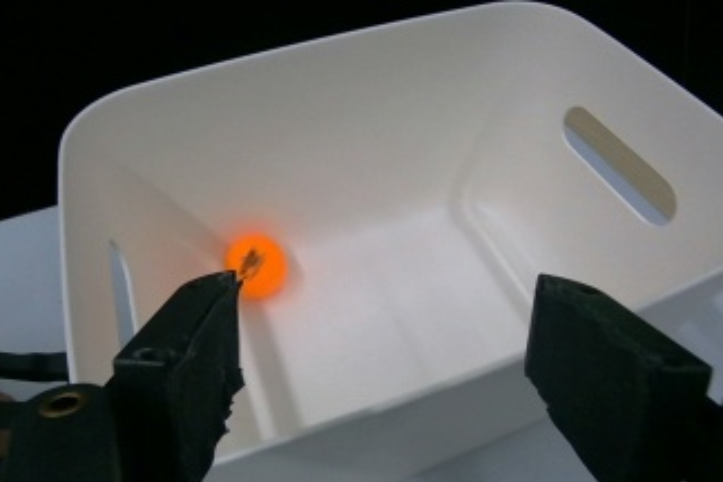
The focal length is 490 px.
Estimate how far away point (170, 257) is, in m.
0.28
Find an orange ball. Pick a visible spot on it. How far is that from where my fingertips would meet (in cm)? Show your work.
Where the fingertips would meet: at (374, 295), depth ≈ 11.2 cm
Orange ball: at (255, 259), depth ≈ 31.7 cm
Ahead = object depth - fingertip depth = 31.7 - 11.2 = 20.5 cm
Right of the fingertips ≈ -6.1 cm
Down from the fingertips ≈ -1.1 cm
Distance = sqrt(ahead^2 + right^2 + down^2) = sqrt(20.5^2 + (-6.1)^2 + (-1.1)^2) = 21.4 cm
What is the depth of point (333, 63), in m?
0.25
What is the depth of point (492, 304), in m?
0.32
